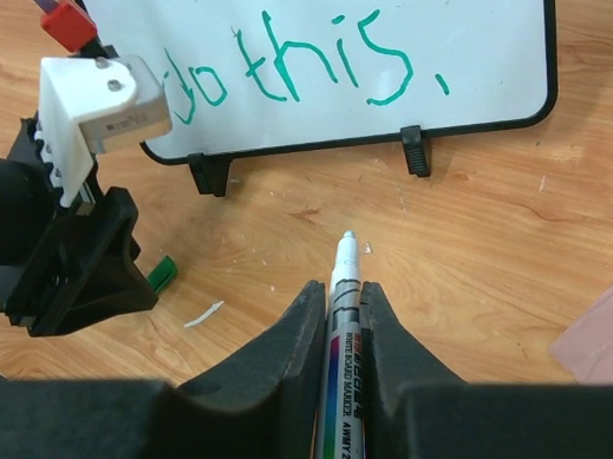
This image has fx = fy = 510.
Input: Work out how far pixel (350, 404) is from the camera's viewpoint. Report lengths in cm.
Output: 9.8 centimetres from the camera.
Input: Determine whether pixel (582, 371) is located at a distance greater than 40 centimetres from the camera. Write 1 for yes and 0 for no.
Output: 0
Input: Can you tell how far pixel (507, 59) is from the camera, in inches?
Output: Estimated at 10.9 inches.
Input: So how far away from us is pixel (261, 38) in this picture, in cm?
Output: That's 32.1 centimetres.
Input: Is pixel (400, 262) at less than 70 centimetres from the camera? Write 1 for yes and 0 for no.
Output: 1
